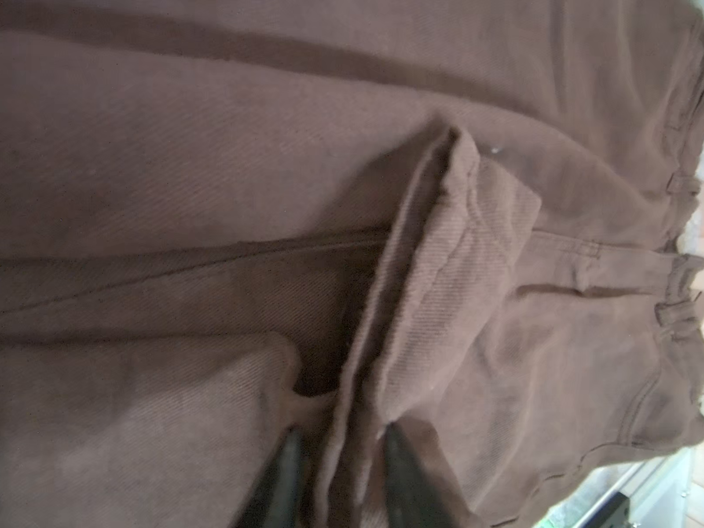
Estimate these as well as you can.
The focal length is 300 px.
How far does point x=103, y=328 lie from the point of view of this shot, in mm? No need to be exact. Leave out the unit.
96
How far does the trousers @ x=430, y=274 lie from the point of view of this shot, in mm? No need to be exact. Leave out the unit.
91
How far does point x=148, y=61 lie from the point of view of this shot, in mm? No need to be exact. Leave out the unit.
66
